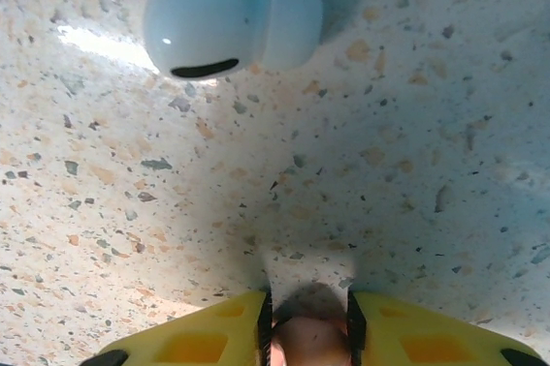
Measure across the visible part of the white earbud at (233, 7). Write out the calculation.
Actual span ≈ 2.2 cm
Opposite edges: (145, 7), (322, 7)
Span in pixels = 322 - 145 = 177 px
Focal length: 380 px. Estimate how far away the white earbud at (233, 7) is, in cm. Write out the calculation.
Depth = focal length × actual span / span in pixels = 380 × 2.2 / 177 = 4.7 cm
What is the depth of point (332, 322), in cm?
9.4
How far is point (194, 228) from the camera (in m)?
0.08
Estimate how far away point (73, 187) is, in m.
0.08
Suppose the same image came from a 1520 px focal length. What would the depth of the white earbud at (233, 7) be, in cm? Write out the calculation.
Depth = focal length × actual span / span in pixels = 1520 × 2.2 / 177 = 18.9 cm
